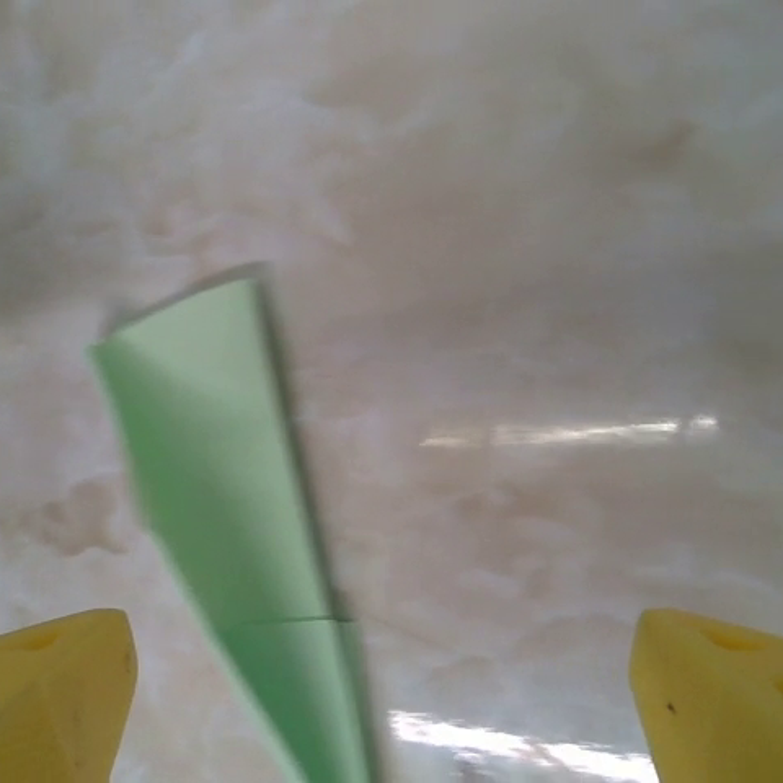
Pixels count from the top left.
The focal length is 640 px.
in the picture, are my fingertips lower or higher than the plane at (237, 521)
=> Lower
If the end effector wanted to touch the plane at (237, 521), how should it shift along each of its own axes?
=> Left: 4.4 centimeters, down: 4.7 centimeters and forward: 9.2 centimeters
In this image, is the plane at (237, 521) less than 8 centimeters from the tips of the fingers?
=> Nope
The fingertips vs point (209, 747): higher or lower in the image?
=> Higher
